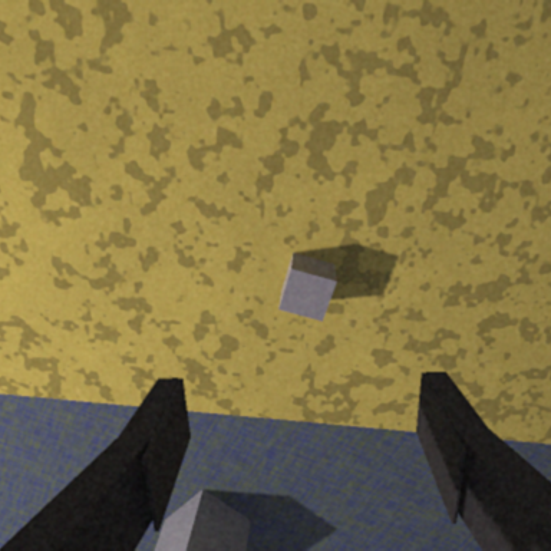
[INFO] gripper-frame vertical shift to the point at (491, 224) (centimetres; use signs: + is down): -2.8
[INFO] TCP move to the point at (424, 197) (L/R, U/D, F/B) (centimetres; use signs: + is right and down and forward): (6.4, -4.2, 11.3)
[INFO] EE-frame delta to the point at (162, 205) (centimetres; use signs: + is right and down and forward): (-7.2, -3.7, 11.8)
